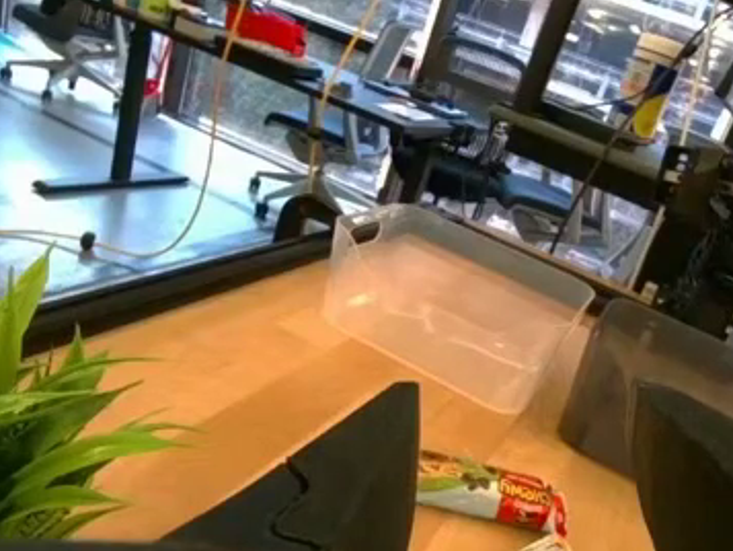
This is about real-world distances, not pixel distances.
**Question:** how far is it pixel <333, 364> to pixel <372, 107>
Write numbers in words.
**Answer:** one hundred sixty-seven centimetres

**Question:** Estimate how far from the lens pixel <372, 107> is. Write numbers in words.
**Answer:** two hundred five centimetres

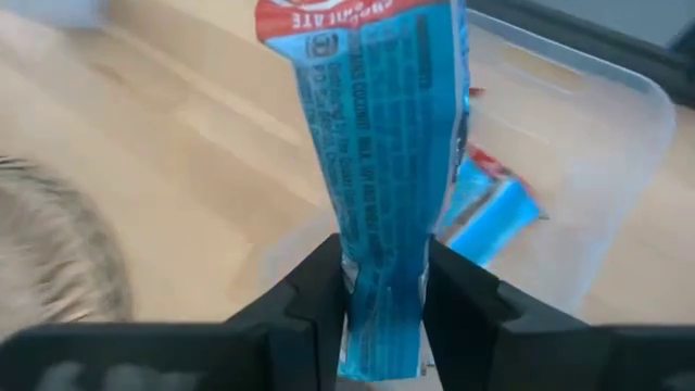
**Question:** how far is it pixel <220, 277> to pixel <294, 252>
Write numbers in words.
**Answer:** six centimetres

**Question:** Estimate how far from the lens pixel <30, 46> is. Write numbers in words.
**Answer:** thirty-eight centimetres

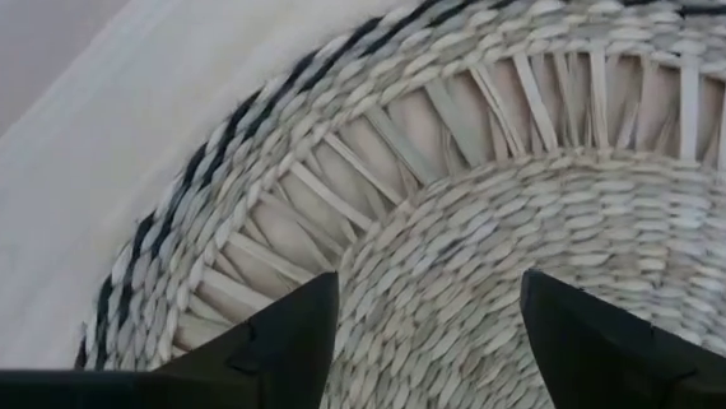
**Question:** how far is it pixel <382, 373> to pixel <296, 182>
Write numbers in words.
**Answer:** seven centimetres

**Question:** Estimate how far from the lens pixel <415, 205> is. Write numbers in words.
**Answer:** fifteen centimetres

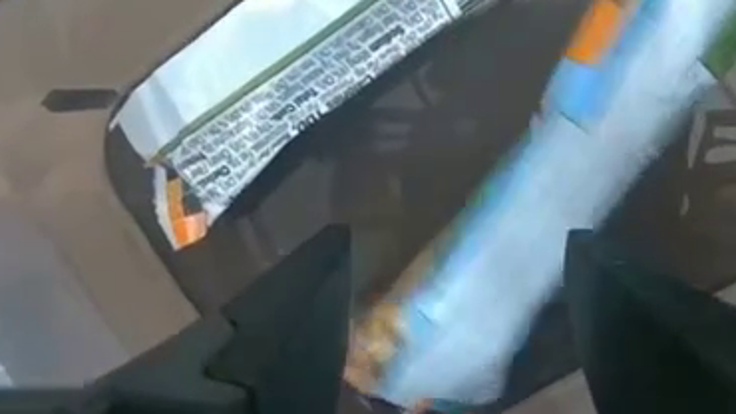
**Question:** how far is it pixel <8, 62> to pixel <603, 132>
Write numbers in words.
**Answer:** sixteen centimetres

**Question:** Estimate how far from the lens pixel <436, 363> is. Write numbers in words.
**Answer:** fourteen centimetres

